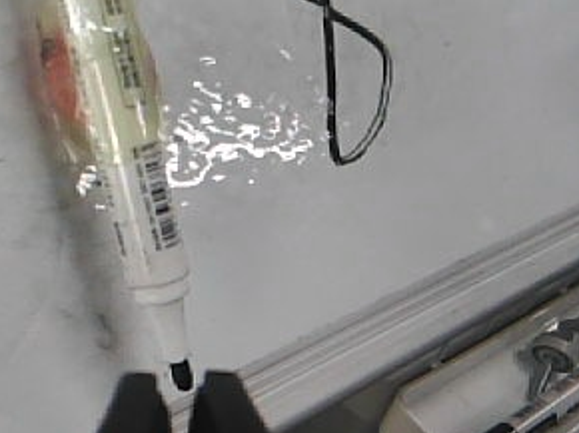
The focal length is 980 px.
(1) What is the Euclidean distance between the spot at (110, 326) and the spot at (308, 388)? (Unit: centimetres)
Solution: 6.5 cm.
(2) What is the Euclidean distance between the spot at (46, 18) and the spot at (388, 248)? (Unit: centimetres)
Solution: 13.8 cm.
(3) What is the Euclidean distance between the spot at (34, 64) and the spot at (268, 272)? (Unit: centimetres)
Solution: 8.9 cm.
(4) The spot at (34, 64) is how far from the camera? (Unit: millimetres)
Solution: 226 mm.
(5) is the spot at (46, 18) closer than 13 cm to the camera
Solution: No.
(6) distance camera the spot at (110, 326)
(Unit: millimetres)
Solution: 238 mm.
